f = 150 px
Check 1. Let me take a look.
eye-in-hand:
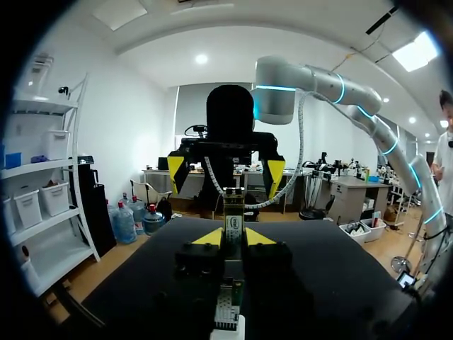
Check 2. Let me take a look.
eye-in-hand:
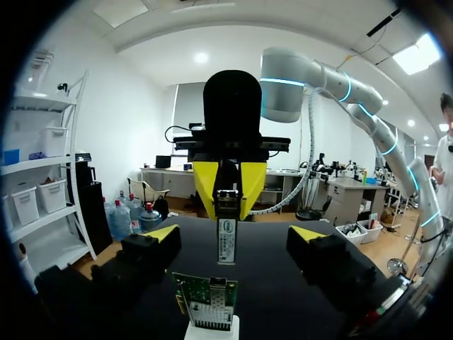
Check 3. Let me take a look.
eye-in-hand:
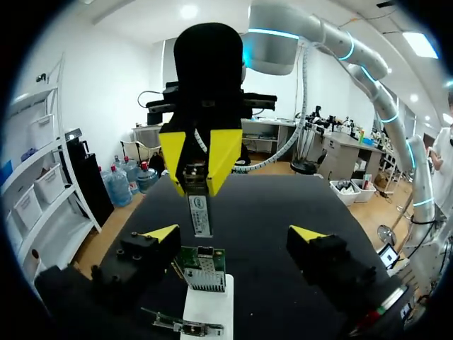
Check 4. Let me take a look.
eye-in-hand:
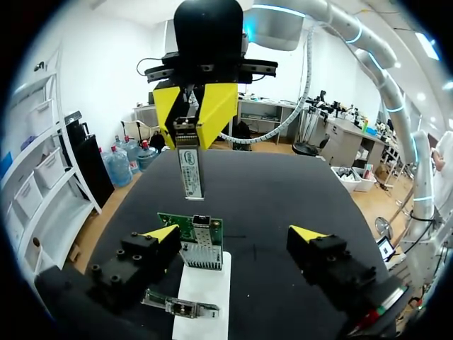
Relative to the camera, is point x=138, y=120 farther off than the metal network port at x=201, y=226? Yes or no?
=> Yes.
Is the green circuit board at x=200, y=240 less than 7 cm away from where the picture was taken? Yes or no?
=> No.
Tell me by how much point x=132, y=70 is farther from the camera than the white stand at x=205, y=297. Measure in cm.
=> 146.1 cm.
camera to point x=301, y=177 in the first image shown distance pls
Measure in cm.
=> 256.4 cm.
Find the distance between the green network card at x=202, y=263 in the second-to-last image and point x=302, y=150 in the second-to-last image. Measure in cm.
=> 256.6 cm.
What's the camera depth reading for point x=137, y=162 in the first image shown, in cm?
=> 220.7 cm.
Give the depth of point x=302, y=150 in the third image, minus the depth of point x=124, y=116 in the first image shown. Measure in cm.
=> 60.1 cm.
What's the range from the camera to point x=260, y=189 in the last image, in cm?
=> 39.8 cm.
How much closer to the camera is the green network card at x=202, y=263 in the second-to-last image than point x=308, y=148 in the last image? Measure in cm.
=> 143.1 cm.
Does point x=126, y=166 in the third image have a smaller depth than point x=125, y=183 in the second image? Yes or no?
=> Yes.
